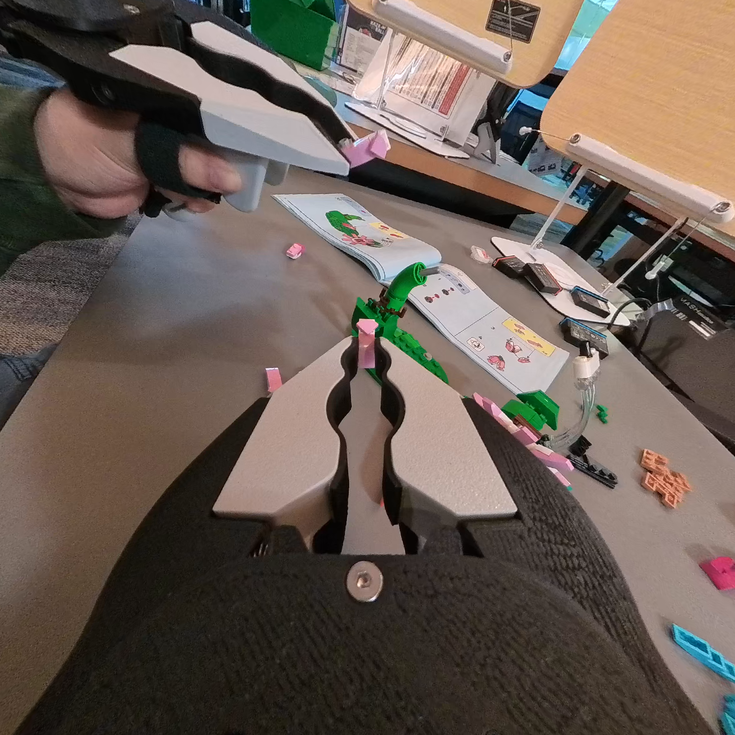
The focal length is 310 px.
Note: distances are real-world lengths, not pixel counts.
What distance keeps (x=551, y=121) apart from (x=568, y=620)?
0.607 meters

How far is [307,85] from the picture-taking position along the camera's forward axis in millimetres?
151

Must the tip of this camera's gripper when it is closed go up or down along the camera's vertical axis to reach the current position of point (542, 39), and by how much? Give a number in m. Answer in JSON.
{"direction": "up", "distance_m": 0.465}

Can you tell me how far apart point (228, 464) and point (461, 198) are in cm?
67.7

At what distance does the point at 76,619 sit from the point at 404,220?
1.702ft

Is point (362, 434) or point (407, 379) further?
point (362, 434)

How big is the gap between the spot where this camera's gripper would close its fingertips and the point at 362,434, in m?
0.072

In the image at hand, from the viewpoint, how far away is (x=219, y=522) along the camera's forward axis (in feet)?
0.206

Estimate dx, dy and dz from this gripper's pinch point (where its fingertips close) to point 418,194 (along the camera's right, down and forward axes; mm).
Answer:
(99, -321, 444)

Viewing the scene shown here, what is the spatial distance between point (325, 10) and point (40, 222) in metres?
1.033

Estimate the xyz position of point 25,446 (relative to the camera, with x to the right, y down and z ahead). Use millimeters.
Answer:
(-153, 35, 138)

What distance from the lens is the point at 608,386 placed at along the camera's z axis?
0.336m

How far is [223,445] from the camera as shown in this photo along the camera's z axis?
80 mm

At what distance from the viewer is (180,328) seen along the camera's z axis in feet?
0.685

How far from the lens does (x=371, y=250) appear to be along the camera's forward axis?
349 mm

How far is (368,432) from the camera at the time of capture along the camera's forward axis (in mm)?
201

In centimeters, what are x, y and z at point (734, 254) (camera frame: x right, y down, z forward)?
(139.1, -42.7, 116.9)

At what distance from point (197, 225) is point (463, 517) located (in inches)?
13.44

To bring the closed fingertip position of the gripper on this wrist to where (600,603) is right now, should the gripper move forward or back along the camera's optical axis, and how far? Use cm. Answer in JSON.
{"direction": "back", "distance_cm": 10.2}

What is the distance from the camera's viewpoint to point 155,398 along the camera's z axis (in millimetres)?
171

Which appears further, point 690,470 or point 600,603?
point 690,470

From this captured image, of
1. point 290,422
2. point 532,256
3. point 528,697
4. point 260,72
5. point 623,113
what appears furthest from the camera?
point 532,256

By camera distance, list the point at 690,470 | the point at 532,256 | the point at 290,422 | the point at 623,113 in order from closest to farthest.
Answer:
the point at 290,422 < the point at 690,470 < the point at 623,113 < the point at 532,256

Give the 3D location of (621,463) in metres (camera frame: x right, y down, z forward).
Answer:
(0.212, 0.080, 0.257)

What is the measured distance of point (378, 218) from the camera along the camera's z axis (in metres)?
0.456

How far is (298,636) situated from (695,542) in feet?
1.045

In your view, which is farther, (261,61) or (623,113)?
(623,113)
